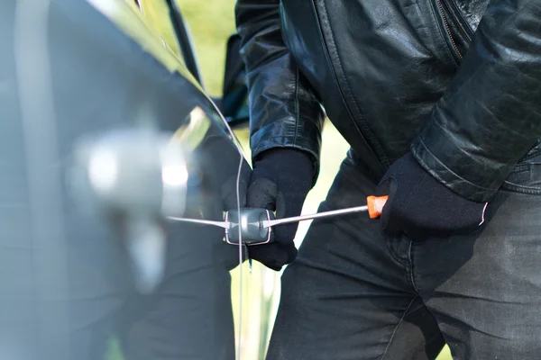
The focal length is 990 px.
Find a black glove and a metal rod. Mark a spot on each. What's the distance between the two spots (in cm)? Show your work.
Black glove: at (279, 197), depth ≈ 136.6 cm
Metal rod: at (313, 216), depth ≈ 129.5 cm
Offset across the image ≈ 4.9 cm
Depth offset = 136.6 - 129.5 = 7.1 cm
Straight-line distance = √(offset across the image² + depth offset²) = √(4.9² + 7.1²) = 8.6 cm
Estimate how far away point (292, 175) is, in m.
1.42
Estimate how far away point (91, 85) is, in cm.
97.9
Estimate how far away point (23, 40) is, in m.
0.94
